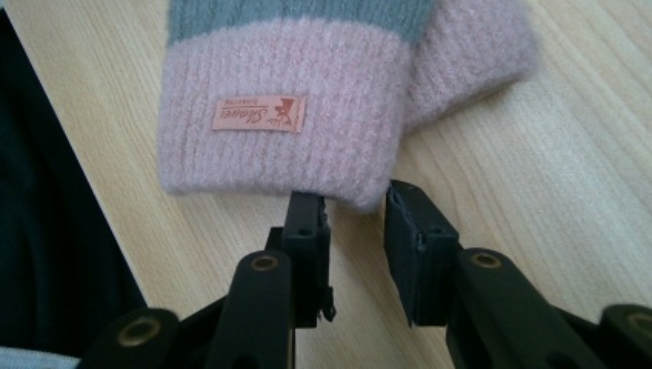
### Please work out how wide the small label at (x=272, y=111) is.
~11 millimeters

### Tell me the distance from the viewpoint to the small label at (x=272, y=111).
~101 millimeters

